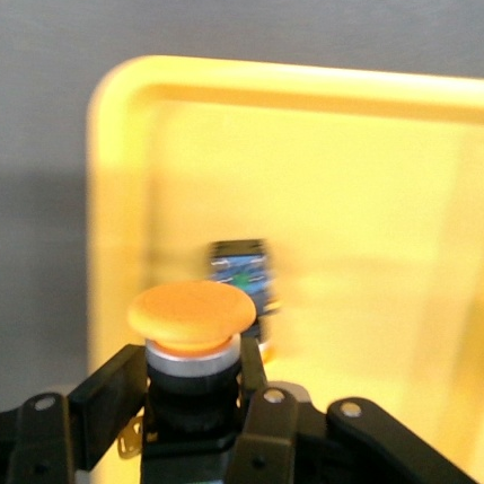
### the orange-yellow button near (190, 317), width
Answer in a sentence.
Measured across, the orange-yellow button near (190, 317) comes to 0.038 metres.

